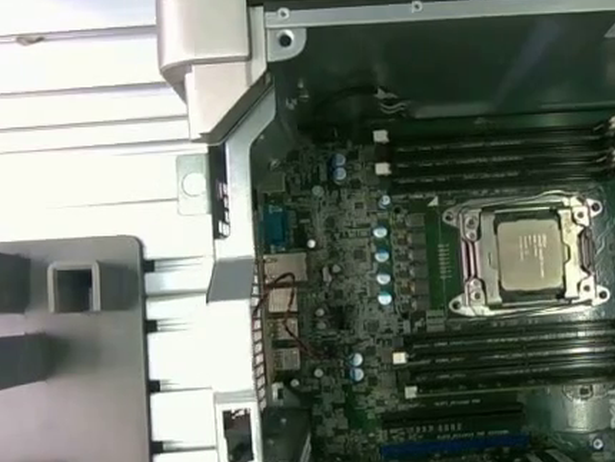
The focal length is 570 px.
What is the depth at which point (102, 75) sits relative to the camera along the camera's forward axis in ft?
1.321

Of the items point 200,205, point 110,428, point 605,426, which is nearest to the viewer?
point 200,205

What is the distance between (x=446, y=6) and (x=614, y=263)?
0.217 metres

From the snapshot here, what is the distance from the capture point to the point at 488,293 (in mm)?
342

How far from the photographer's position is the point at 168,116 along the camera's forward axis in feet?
1.298

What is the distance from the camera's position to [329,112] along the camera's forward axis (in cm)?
34.3

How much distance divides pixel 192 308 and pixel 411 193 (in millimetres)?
161

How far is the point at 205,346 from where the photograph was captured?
0.375 metres

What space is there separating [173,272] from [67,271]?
0.064m

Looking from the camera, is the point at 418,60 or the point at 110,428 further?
the point at 110,428

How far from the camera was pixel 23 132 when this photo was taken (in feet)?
1.321

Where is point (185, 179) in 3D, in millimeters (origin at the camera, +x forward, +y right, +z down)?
(231, -48, -20)

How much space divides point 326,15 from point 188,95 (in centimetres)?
6.1

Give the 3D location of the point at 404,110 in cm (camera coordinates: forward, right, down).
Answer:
(35.2, 6.0, -7.4)

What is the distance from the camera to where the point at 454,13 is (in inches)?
8.50

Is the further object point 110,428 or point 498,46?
point 110,428

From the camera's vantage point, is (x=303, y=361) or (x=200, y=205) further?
(x=303, y=361)

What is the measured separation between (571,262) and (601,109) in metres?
0.101

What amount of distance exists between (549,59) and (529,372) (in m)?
0.186

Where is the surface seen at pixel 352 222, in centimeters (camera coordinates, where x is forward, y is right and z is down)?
(36.0, 2.9, -0.5)

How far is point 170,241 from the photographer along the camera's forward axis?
0.386 meters

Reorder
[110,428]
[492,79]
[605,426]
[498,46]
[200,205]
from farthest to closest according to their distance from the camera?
[110,428] → [605,426] → [492,79] → [498,46] → [200,205]

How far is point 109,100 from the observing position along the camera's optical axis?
40.0 centimetres
